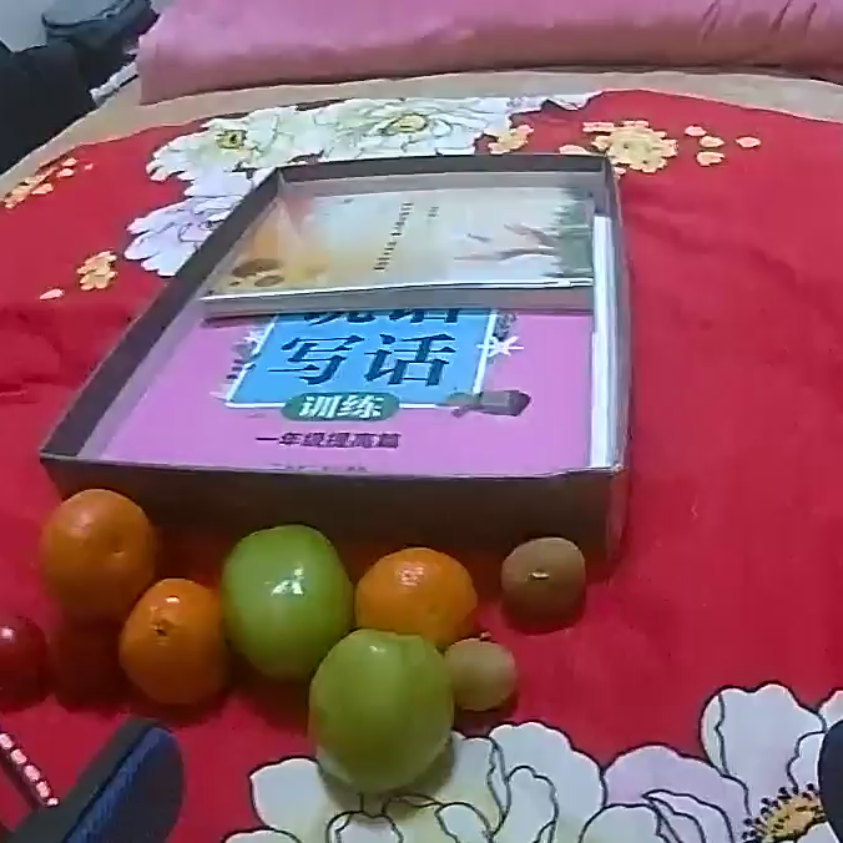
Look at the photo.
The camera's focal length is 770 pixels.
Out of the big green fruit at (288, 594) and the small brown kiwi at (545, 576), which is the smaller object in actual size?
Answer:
small brown kiwi
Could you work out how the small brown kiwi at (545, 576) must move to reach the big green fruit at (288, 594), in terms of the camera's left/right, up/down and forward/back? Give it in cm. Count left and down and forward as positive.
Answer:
7.7, 0.5, -1.3
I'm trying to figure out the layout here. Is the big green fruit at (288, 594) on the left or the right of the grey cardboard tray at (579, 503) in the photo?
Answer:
left
